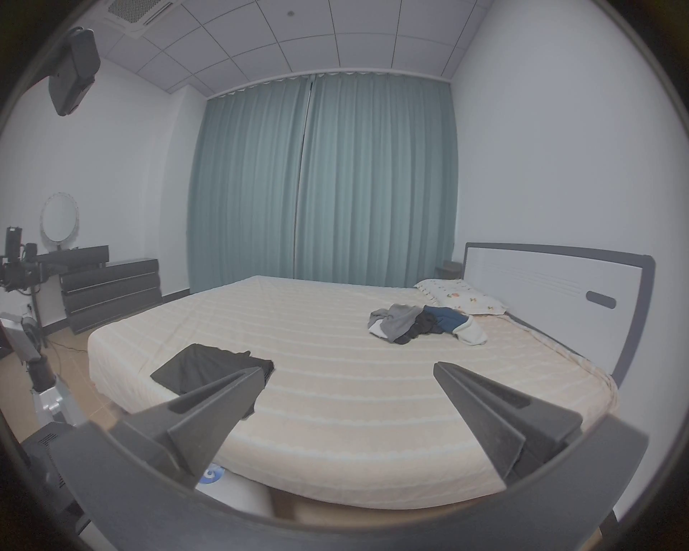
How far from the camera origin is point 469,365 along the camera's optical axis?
51.3cm

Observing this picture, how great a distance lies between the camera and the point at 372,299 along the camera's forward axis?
3.999 feet

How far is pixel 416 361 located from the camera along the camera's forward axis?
1.828ft

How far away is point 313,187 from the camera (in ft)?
6.028

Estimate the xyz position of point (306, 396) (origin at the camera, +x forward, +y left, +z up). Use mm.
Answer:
(397, 91, -290)

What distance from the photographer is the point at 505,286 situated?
961 mm

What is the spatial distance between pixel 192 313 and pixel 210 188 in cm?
200.0

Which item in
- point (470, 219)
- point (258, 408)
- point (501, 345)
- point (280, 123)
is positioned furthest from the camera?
point (280, 123)

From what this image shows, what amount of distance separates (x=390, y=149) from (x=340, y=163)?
21.52 inches

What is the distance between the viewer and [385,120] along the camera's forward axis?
1.638 m

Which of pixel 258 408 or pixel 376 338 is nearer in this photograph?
pixel 258 408

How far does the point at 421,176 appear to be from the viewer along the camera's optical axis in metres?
1.718

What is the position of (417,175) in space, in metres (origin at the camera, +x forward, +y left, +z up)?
(1.722, -0.756, 1.038)

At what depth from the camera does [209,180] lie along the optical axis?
6.268 feet

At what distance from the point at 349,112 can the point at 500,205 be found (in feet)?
5.881

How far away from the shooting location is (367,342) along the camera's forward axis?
67.2 centimetres

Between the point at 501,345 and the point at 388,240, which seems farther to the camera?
the point at 388,240

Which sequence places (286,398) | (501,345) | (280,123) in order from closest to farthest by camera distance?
(286,398)
(501,345)
(280,123)

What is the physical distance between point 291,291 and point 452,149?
217.9 cm

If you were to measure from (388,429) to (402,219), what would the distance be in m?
1.822

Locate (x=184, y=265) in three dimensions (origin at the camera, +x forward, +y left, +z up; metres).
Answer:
(2.059, 2.173, 0.137)

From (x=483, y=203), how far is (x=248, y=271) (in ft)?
8.131

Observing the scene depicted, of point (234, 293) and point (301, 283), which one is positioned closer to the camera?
point (234, 293)
